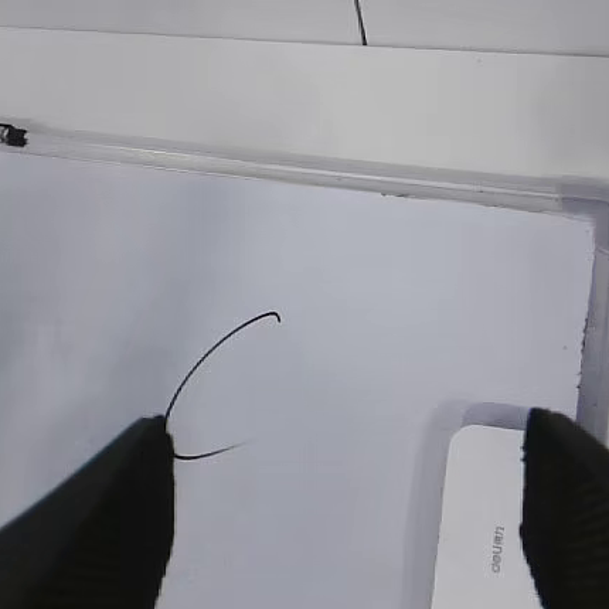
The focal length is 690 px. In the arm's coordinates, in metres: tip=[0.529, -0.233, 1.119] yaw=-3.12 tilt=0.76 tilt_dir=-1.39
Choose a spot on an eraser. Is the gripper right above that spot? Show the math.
Eraser: pixel (489, 568)
Going straight down, the gripper lands at: (409, 517)
Error right in the picture ≈ 0.043 m
Error up in the picture ≈ -0.028 m
Picture right, in the arm's axes = (cos(yaw), sin(yaw)) = (cos(-3.12), sin(-3.12)) = (-1.000, -0.022)
Picture up, in the arm's axes = (-sin(yaw), cos(yaw)) = (0.022, -1.000)
Move = error right × picture right + error up × picture up = 0.043 × (-1.000, -0.022) + (-0.028) × (0.022, -1.000) = (-0.044, 0.027) m
Goal = tip + move = (0.529, -0.233) + (-0.044, 0.027) = (0.485, -0.206) m
Length of the move = √((-0.044)² + 0.027²) = 0.052 m
Lined up (within 0.02 m)? 0.052 ≥ 0.02, so no
